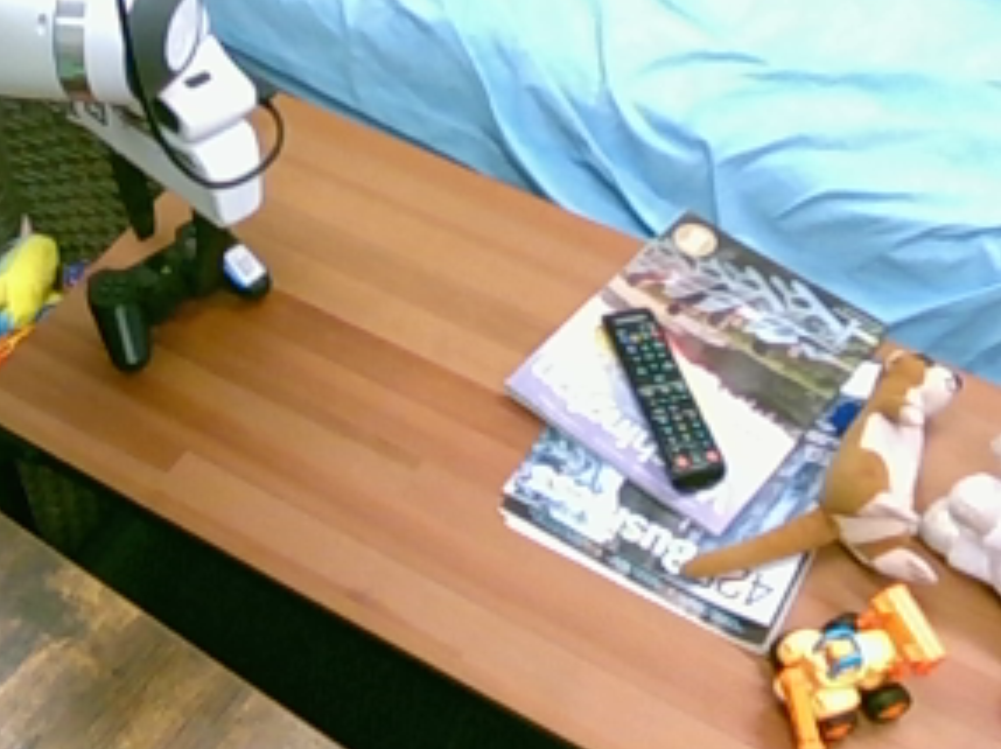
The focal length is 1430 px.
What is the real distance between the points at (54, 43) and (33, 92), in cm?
4.6
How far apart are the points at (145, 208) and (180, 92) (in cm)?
20.2
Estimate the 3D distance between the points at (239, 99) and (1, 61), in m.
0.183
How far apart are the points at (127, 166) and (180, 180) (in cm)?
9.5
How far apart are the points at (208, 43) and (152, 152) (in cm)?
10.4
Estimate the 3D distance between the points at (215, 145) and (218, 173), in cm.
2.1
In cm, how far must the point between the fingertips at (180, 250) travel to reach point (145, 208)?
4.7
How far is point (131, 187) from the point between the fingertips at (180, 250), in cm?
6.7
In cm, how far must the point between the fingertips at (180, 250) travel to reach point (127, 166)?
8.4
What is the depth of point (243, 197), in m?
1.061
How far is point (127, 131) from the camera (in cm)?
112.0
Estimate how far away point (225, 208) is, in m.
1.055
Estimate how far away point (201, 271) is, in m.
1.152
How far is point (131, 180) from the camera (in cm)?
117.4
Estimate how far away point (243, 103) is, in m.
1.033
